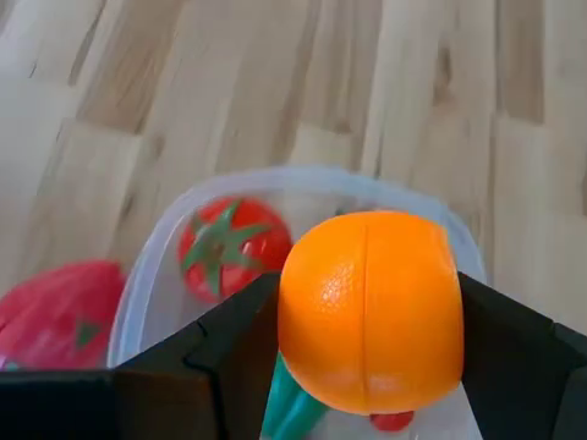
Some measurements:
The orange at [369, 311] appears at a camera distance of 83 millimetres.
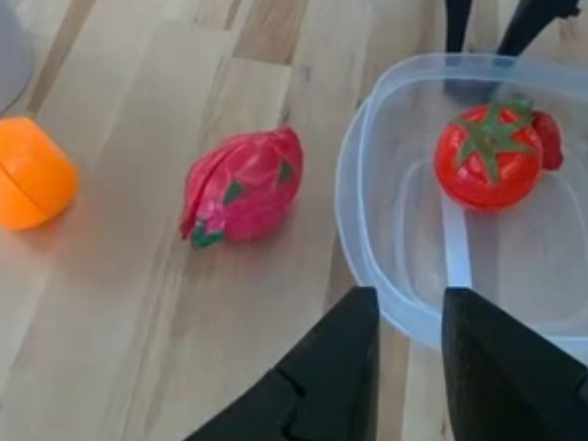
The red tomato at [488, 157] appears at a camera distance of 327 millimetres.
